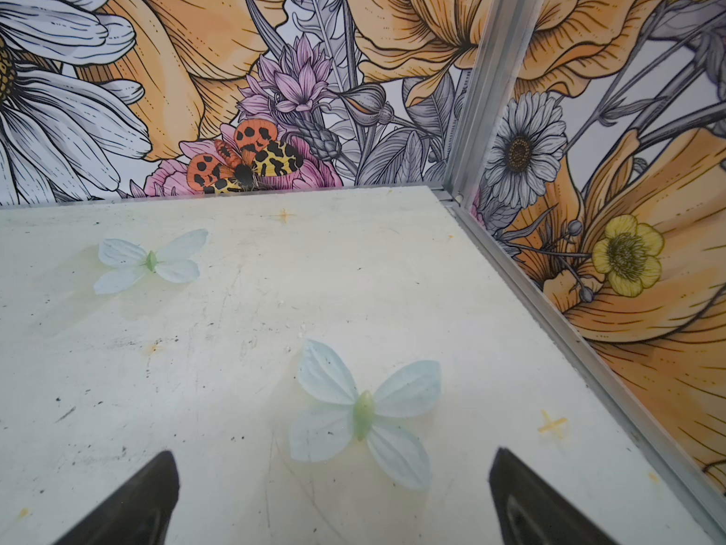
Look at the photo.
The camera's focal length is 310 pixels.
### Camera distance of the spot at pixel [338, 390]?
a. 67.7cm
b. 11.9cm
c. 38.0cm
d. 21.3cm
d.

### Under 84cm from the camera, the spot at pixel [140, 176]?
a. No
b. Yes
b.

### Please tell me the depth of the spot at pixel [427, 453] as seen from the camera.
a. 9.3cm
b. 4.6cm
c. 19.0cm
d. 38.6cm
c.

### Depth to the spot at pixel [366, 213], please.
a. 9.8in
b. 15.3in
b.

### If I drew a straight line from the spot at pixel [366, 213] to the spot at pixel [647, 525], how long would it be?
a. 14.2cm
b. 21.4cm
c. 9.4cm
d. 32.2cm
d.

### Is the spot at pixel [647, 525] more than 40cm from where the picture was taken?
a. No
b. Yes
a.

